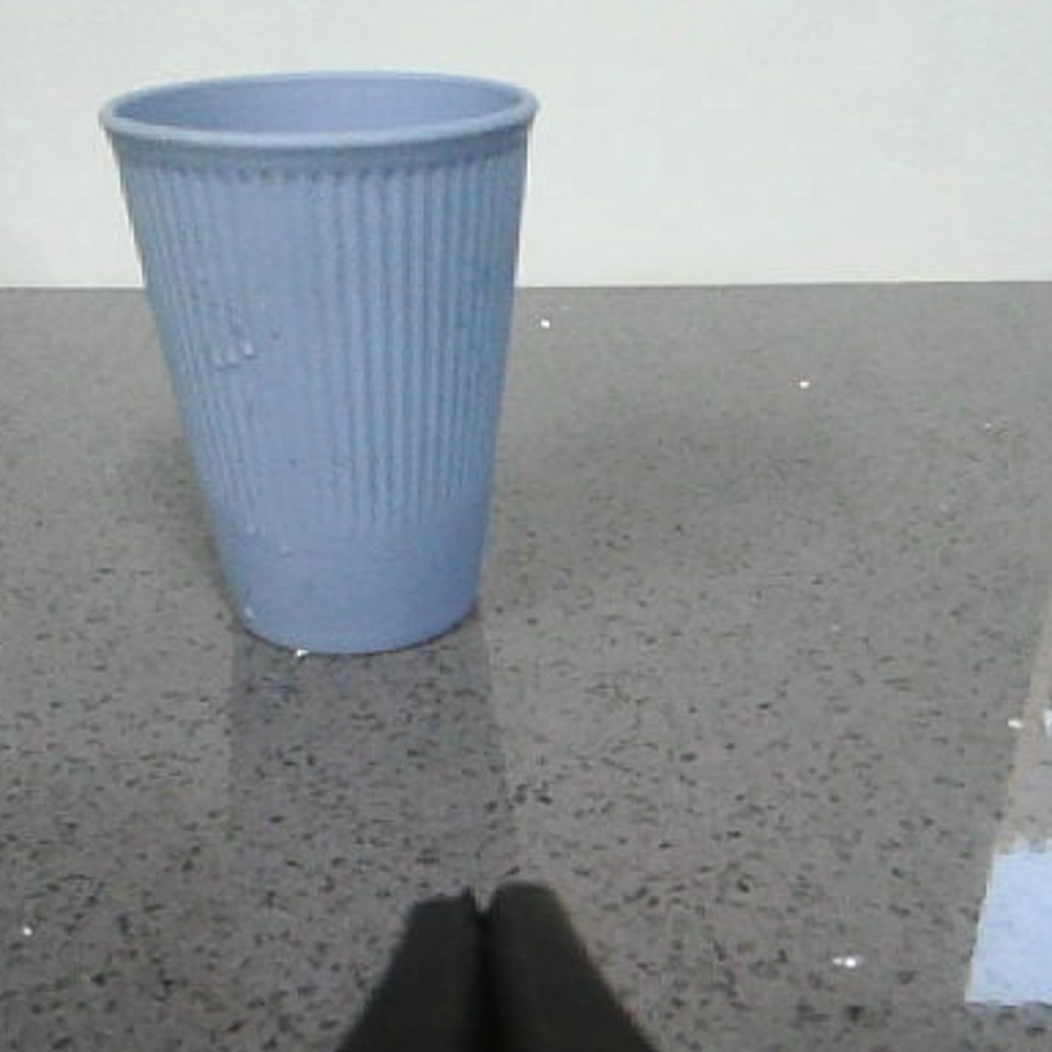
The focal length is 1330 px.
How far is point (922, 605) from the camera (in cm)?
30.5
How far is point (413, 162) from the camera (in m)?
0.23
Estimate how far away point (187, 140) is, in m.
0.22
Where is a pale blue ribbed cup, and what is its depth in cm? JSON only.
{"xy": [326, 359], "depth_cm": 24.2}
